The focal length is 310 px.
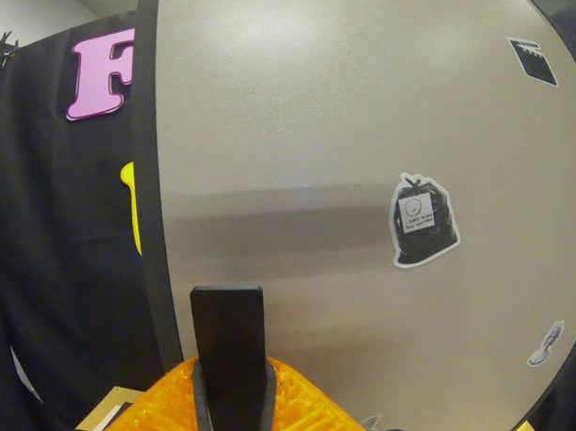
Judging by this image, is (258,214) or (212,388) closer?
(212,388)

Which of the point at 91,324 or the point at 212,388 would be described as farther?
the point at 91,324

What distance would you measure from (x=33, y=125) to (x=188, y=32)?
675 mm

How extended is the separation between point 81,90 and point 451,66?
0.727m

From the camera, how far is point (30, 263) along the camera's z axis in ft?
1.569

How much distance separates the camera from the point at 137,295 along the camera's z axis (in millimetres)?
521

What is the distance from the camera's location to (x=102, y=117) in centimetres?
52.9

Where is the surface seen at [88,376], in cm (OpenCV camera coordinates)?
(-45.5, 43.3, 49.6)

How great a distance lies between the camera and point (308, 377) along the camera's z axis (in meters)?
0.148

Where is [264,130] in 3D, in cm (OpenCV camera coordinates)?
(-1.0, -4.5, 13.5)

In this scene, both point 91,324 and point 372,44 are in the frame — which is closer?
point 372,44

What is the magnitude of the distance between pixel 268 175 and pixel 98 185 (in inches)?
21.04

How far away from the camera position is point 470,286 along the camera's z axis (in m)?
0.152

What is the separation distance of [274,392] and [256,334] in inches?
1.08

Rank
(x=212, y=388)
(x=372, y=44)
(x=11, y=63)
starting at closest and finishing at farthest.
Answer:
1. (x=212, y=388)
2. (x=372, y=44)
3. (x=11, y=63)

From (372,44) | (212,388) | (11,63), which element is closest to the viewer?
(212,388)

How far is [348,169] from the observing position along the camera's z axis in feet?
0.461

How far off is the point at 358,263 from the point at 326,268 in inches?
0.65

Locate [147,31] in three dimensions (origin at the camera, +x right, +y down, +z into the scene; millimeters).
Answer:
(-71, -119, 125)

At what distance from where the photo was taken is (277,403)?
0.086 meters

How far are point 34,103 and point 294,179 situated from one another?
0.776 metres

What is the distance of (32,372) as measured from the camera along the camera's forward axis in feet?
1.488

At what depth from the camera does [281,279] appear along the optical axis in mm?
142
